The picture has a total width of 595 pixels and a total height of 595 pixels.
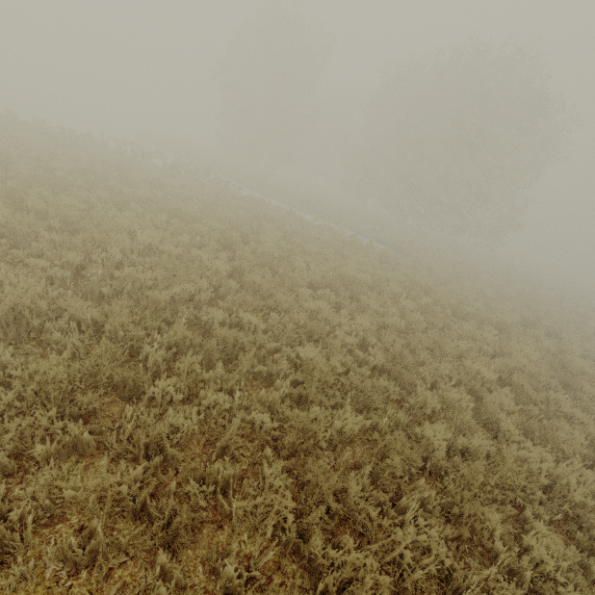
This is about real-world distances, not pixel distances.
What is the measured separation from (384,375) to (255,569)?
13.1 ft

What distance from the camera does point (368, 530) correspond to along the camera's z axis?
3.41 m

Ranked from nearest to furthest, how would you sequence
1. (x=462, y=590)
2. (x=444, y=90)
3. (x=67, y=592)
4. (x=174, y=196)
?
(x=67, y=592)
(x=462, y=590)
(x=174, y=196)
(x=444, y=90)

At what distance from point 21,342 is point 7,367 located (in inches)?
32.5

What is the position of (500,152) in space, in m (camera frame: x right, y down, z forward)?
(17.49, -12.49, 26.54)

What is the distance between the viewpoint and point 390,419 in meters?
4.90

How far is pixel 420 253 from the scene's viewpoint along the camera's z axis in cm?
2183

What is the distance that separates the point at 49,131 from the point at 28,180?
1254 centimetres

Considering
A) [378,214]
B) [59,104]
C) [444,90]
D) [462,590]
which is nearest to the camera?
[462,590]

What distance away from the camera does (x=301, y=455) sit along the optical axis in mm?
4111

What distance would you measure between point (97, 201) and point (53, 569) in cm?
966

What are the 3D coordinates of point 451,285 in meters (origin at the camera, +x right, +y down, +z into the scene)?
(6.97, -0.54, 13.97)

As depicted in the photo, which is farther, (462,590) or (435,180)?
(435,180)

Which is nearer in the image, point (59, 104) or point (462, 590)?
point (462, 590)

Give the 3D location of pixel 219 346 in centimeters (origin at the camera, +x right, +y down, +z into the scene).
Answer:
(-126, 79, 503)

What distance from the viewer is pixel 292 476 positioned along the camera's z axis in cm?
381

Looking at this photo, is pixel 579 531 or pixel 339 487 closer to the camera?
pixel 339 487

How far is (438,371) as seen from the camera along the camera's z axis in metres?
6.91

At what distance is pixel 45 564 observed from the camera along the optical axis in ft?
8.06

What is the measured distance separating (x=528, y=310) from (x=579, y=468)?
1339 cm

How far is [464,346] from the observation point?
783 cm
